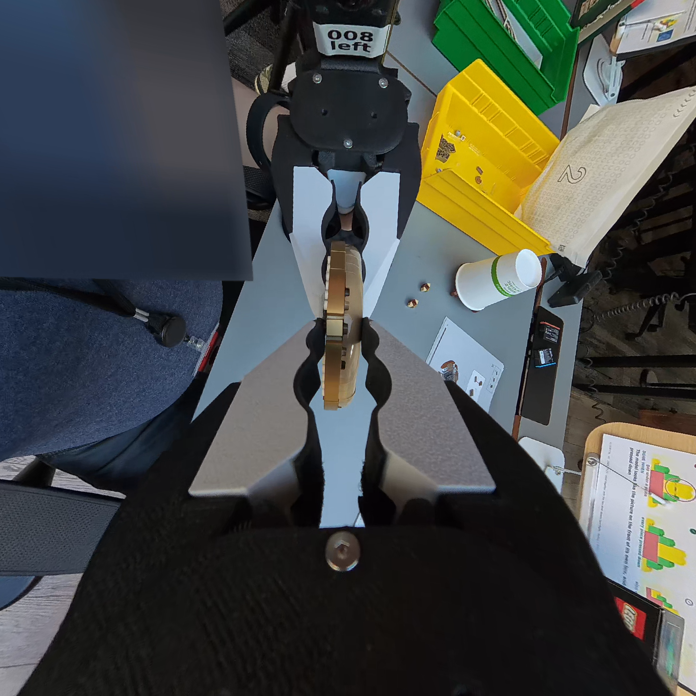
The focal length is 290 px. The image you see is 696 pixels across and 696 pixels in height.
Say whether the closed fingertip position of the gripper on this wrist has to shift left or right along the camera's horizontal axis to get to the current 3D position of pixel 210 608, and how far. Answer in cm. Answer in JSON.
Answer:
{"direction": "left", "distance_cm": 1.9}

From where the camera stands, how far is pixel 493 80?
0.49 meters

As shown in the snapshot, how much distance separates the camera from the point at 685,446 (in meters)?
0.43

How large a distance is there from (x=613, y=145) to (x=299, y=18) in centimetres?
73.7

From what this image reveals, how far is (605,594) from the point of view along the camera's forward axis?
4.8 centimetres

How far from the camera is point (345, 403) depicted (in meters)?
0.17

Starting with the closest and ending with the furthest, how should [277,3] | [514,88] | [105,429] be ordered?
[105,429] → [514,88] → [277,3]

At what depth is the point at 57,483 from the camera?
789mm

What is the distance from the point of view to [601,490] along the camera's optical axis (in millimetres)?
461

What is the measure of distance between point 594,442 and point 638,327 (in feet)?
8.59

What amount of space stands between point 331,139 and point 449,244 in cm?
43.7

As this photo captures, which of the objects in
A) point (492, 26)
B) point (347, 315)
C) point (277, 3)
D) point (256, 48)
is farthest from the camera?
point (256, 48)

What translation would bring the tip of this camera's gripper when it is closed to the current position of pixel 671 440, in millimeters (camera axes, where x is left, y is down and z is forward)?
(-487, 152, 285)

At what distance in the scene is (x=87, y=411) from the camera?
9.82 inches

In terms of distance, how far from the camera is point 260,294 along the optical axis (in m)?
0.40

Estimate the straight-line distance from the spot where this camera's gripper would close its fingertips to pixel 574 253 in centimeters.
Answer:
53.6

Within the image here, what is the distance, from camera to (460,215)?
1.731 feet

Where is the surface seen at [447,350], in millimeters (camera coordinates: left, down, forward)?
(-183, 5, 540)

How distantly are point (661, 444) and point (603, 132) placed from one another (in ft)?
1.66

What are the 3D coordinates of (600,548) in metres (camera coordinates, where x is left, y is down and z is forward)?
(-0.382, 0.303, 0.442)

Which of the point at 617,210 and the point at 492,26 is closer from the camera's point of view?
the point at 617,210

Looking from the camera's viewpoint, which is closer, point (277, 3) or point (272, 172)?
point (272, 172)

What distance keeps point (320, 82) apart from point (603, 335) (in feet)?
8.66

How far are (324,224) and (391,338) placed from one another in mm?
111

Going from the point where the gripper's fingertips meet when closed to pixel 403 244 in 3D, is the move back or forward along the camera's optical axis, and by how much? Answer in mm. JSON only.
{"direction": "forward", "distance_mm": 359}

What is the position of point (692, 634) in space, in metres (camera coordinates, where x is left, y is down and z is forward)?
(-0.433, 0.360, 0.367)

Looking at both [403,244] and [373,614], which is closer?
[373,614]
